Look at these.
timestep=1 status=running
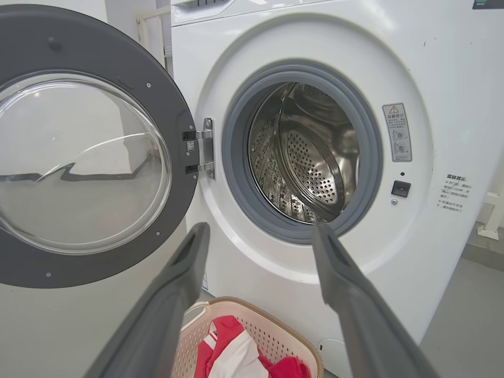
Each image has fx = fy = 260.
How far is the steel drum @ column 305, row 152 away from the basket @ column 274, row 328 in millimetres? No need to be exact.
Looks like 529 millimetres.
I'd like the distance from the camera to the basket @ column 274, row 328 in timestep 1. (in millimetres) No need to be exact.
About 520 millimetres from the camera.
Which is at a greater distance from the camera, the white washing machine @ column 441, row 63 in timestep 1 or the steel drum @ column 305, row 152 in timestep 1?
It would be the steel drum.
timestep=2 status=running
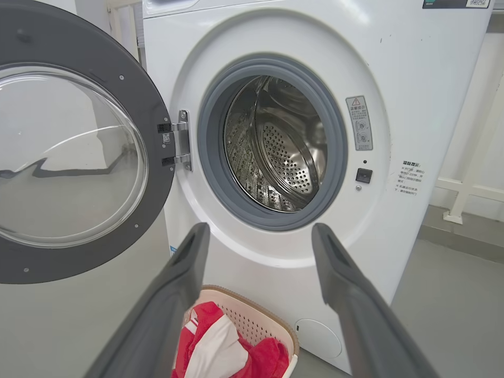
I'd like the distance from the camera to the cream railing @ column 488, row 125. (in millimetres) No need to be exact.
Maybe 950 millimetres.
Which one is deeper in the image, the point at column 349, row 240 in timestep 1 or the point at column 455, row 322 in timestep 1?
The farther one is the point at column 455, row 322 in timestep 1.
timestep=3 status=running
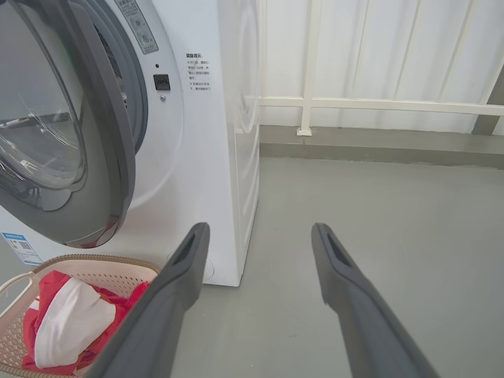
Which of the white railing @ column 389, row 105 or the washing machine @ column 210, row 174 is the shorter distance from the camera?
The washing machine is closest.
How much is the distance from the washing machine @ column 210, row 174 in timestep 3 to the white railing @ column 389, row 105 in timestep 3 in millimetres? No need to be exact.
About 1079 millimetres apart.
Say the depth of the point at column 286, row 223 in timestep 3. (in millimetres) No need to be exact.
Looks like 827 millimetres.
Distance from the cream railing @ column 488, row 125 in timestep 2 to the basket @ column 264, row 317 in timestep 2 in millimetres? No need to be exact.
My estimate is 1082 millimetres.
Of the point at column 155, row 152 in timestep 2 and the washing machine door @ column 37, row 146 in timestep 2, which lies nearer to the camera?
The washing machine door @ column 37, row 146 in timestep 2 is closer.
